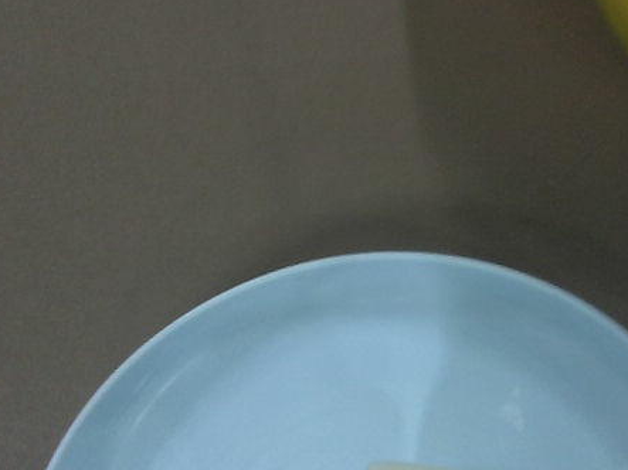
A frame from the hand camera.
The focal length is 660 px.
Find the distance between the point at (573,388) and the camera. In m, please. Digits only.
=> 0.180
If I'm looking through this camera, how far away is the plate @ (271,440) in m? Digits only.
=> 0.190
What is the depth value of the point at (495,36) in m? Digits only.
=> 0.187
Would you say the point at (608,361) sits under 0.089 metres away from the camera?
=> No.
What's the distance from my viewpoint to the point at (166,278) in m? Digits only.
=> 0.194
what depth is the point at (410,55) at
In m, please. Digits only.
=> 0.188
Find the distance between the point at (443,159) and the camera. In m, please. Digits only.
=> 0.189
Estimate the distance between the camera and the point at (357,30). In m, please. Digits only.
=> 0.189
